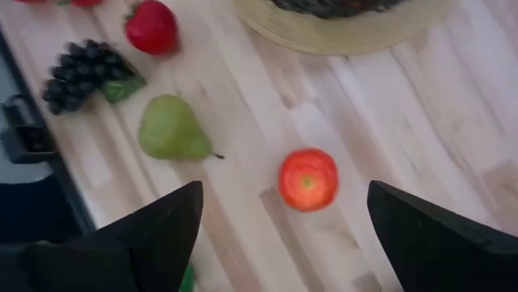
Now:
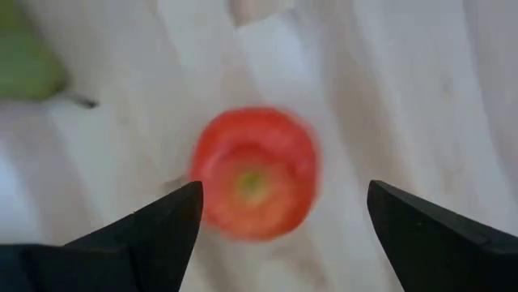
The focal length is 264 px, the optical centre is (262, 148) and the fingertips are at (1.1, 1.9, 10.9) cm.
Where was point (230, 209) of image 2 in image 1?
[298, 194]
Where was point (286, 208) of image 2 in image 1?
[324, 191]
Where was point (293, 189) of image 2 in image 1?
[327, 182]
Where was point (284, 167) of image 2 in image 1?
[320, 172]
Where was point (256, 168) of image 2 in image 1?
[309, 174]
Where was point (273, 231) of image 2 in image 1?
[319, 204]
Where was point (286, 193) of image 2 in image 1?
[324, 184]
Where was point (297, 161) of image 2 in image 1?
[328, 170]
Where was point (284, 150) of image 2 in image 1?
[320, 165]
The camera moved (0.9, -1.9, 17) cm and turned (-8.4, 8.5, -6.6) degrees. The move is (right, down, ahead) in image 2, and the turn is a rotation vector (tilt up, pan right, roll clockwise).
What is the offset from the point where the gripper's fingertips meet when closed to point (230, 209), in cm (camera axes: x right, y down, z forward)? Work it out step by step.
Same point in image 1: (298, 194)
Lens distortion: small
Corrected for the turn = (298, 194) rotated by (8.4, -8.5, 6.6) degrees = (255, 156)
Parallax in y = 156 - 209 = -53 px
Pixels from centre = 156 - 148 = 8 px
Depth = (focal length * move down - pixels from centre * move ahead) / parallax = (264 * (-1.9) - 8 * 17) / (-53) = (-501.6 - 136) / (-53) = -637.6 / (-53) = 12.0 cm
Right of the camera = (x - centre x) * depth / focal length = (230 - 262) * 12.0 / 264 = -1.5 cm
Down from the camera = (y - centre y) * depth / focal length = (209 - 148) * 12.0 / 264 = 2.8 cm
From the fingertips = (right, down, depth) - fingertips = (-1.5, 2.8, 12.0) - (1.1, 1.9, 10.9) = (-2.6, 0.9, 1.1) cm
Between the fingers? maybe
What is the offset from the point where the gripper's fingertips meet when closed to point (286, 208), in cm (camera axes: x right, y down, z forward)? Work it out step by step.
Same point in image 1: (324, 191)
Lens distortion: small
Corrected for the turn = (324, 191) rotated by (8.4, -8.5, 6.6) degrees = (280, 156)
Parallax in y = 156 - 208 = -52 px
Pixels from centre = 156 - 148 = 8 px
Depth = (focal length * move down - pixels from centre * move ahead) / parallax = (264 * (-1.9) - 8 * 17) / (-52) = (-501.6 - 136) / (-52) = -637.6 / (-52) = 12.3 cm
Right of the camera = (x - centre x) * depth / focal length = (286 - 262) * 12.3 / 264 = 1.1 cm
Down from the camera = (y - centre y) * depth / focal length = (208 - 148) * 12.3 / 264 = 2.8 cm
From the fingertips = (right, down, depth) - fingertips = (1.1, 2.8, 12.3) - (1.1, 1.9, 10.9) = (0.0, 0.9, 1.4) cm
Between the fingers? maybe
